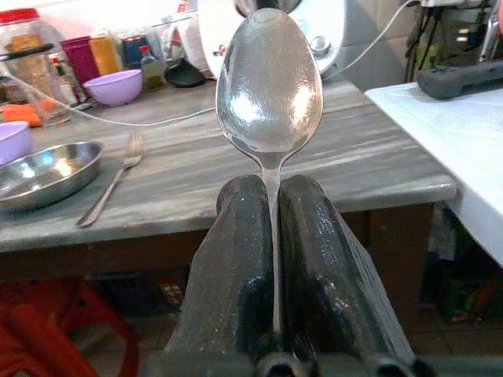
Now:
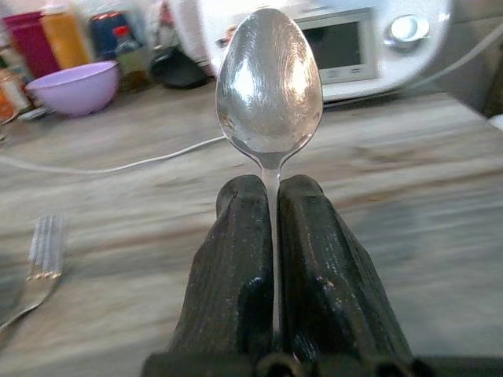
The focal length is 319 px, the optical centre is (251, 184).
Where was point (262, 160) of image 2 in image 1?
moved
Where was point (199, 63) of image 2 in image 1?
[200, 69]
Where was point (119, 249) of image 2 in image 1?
[167, 148]
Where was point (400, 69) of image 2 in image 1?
[318, 66]
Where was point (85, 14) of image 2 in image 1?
[119, 37]
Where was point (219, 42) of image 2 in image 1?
[214, 53]
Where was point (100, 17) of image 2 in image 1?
[129, 40]
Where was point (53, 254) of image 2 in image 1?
[133, 152]
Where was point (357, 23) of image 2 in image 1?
hidden
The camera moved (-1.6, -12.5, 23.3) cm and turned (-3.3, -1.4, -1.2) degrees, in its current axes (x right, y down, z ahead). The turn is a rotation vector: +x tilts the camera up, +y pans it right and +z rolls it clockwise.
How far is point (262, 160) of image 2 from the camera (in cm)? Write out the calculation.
Same point in image 1: it moved, so can't triangulate
Depth by eye ≈ 11.3 cm
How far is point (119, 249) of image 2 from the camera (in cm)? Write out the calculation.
Same point in image 1: (167, 148)
Lens distortion: small
Corrected for the turn = (167, 148) rotated by (3.3, 1.4, 1.2) degrees = (176, 128)
Parallax in y = 128 - 249 = -121 px
Pixels from centre = 128 - 184 = -56 px
Depth = (focal length * move down - pixels from centre * move ahead) / parallax = (319 * (-12.5) - (-56) * 23.3) / (-121) = (-3987.5 - (-1304.8)) / (-121) = -2682.7 / (-121) = 22.2 cm
